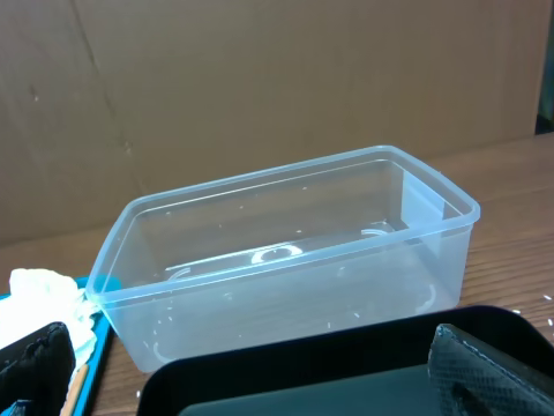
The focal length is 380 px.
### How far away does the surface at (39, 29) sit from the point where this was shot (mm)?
Approximately 484 millimeters.

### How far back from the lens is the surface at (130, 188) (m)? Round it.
Approximately 0.61 meters.

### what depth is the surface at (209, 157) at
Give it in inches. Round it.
Approximately 24 inches.

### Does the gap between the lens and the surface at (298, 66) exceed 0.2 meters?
Yes.

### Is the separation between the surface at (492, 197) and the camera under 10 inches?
No.

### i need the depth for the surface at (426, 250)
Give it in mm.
Approximately 293 millimeters.

